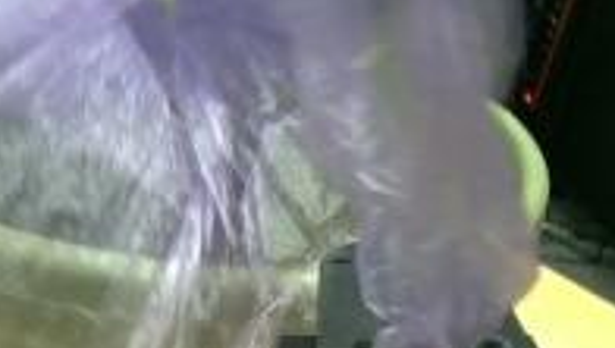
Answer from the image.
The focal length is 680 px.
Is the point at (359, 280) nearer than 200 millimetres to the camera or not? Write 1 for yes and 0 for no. 1
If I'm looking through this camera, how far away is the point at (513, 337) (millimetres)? About 81 millimetres.
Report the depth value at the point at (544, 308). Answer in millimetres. About 493 millimetres.
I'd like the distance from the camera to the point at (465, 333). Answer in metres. About 0.082 metres.
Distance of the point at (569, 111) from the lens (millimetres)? About 1980 millimetres.
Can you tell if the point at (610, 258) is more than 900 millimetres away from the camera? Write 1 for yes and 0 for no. 1
